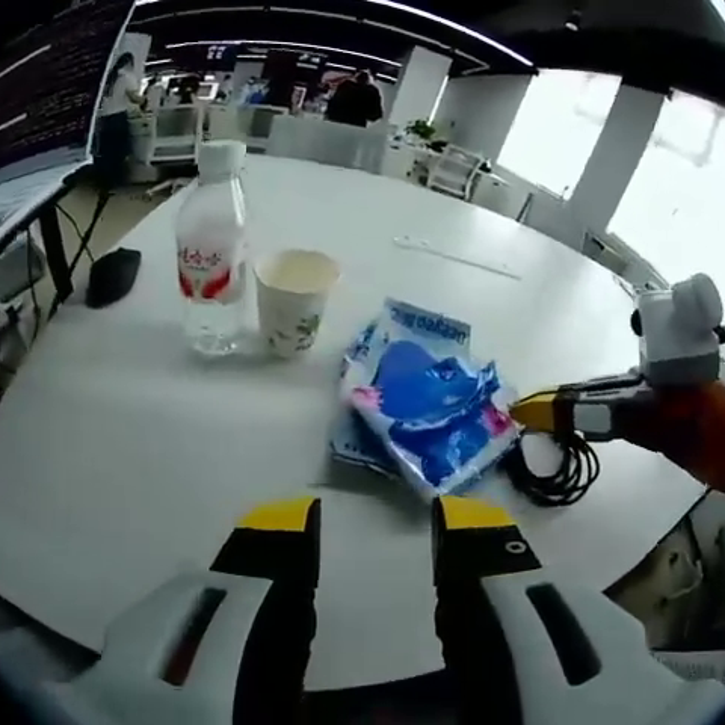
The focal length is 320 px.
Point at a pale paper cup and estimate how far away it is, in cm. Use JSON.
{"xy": [293, 299], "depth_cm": 22.2}
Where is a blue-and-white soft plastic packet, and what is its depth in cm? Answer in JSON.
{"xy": [425, 396], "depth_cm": 25.6}
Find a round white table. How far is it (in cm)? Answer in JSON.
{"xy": [109, 438], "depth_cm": 16.7}
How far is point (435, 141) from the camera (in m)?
3.012
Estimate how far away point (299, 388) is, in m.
0.258
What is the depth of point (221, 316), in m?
0.226
